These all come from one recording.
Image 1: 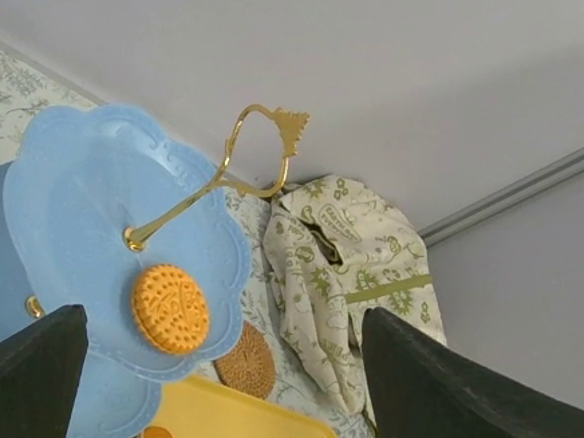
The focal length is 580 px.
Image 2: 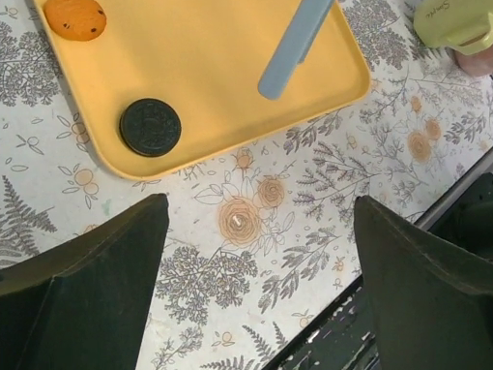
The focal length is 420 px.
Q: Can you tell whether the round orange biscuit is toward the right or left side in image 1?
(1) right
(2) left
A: (2)
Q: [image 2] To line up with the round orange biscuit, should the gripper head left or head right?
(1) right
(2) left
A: (2)
